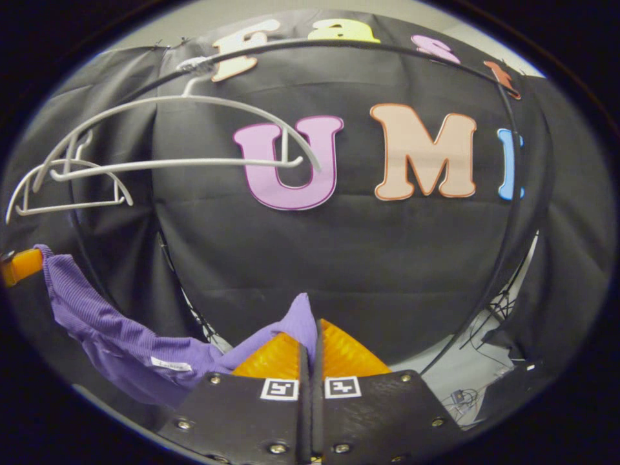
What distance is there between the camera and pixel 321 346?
0.319 feet

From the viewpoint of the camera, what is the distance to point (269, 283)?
62.6 cm

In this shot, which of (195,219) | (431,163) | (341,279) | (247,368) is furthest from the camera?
(341,279)

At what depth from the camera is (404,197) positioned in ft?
1.66

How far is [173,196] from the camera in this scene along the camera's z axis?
50.7 centimetres

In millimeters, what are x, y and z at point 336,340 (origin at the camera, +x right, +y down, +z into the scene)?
(16, 71, 106)

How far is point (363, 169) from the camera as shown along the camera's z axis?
498 mm

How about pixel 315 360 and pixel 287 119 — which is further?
pixel 287 119

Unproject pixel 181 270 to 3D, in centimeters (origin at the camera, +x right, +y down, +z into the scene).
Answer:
(-41.8, 13.9, 57.4)

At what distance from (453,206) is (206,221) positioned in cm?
72.4

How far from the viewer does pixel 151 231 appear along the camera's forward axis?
0.50 m

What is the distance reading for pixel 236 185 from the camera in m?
0.52

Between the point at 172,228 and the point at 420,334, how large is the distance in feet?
3.40

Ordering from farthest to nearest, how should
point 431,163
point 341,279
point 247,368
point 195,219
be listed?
point 341,279
point 195,219
point 431,163
point 247,368

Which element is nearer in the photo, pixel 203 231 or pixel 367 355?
pixel 367 355

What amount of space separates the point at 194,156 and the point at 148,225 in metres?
0.27

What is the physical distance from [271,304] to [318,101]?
0.72 metres

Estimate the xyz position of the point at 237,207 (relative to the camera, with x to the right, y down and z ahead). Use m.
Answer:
(-0.198, -0.078, 0.545)

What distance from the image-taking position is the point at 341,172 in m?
0.51

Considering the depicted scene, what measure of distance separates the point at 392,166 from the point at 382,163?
0.089ft

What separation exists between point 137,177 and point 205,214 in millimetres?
266

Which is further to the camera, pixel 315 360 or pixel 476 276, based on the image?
pixel 476 276

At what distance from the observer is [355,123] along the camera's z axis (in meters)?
0.46
